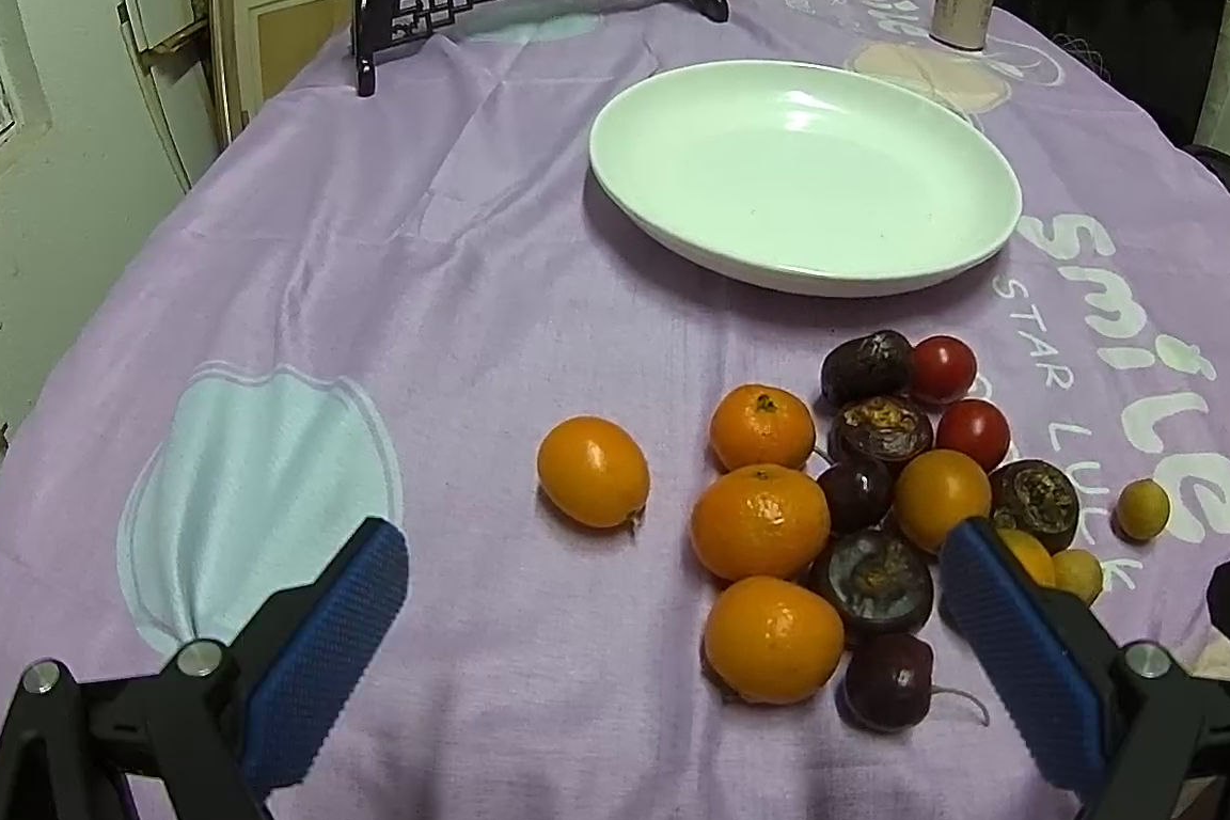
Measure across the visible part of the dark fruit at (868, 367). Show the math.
Actual size ~ 3.7 cm
Opposite edges: (821, 380), (910, 356)
Apparent size = sqrt((910 - 821)**2 + (380 - 356)**2) = 92 px
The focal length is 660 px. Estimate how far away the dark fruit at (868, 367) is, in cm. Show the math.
Distance = focal length * actual size / apparent size = 660 * 3.7 / 92 = 26.5 cm
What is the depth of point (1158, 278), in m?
0.332
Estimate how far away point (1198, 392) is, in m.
0.265
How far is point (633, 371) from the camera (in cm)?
28.1
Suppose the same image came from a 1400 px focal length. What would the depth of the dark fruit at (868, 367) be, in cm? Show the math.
Distance = focal length * actual size / apparent size = 1400 * 3.7 / 92 = 56.3 cm
